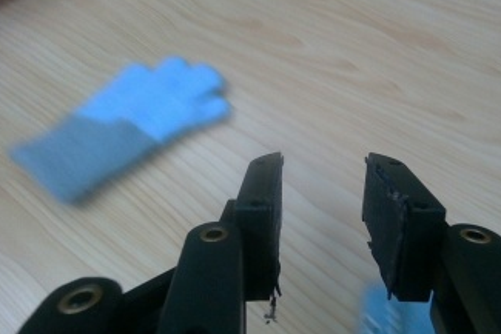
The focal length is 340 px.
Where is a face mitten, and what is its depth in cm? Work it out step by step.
Pixel: (158, 102)
Edge pixels: (30, 175), (213, 70)
Apparent span = sqrt((213 - 30)^2 + (175 - 70)^2) = 211 px
Physical span ≈ 13.0 cm
Distance from the camera = focal length * physical span / apparent span = 340 * 13.0 / 211 = 20.9 cm
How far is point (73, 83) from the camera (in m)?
0.247
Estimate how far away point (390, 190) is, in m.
0.084
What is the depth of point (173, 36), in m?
0.275
